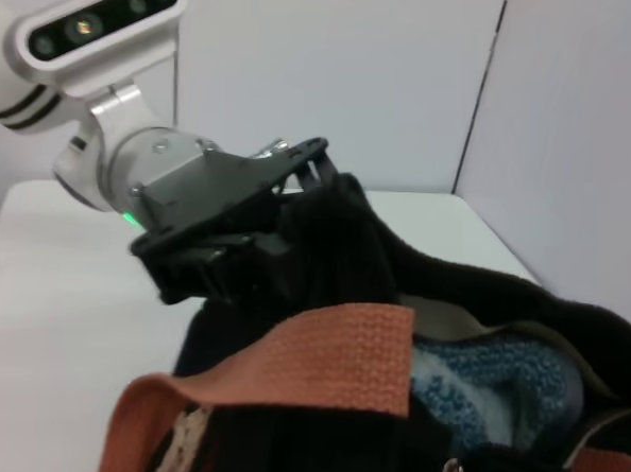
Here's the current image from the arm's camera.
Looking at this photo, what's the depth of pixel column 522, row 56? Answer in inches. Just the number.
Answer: 30.8
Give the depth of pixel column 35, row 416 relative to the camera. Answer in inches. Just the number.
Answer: 19.0
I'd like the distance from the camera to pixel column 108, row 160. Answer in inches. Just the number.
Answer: 13.4
